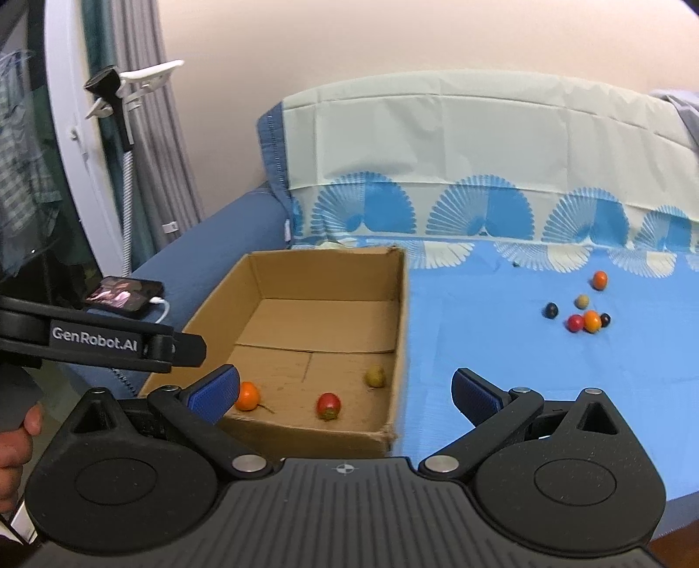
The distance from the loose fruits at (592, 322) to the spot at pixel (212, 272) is 66.5 cm.
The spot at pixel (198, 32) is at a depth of 76.4 cm.
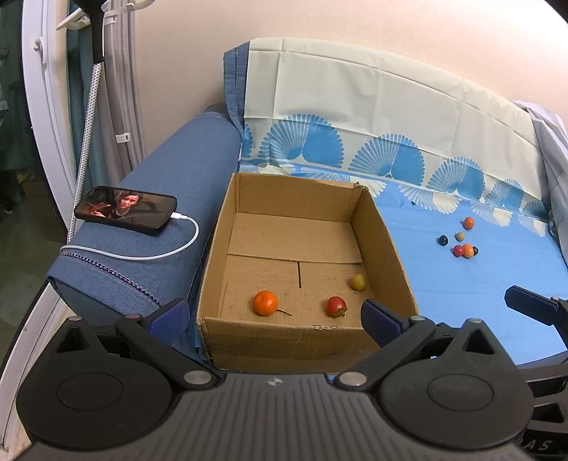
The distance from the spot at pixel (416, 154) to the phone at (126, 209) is 83.8 cm.
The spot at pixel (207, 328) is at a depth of 28.1 cm.
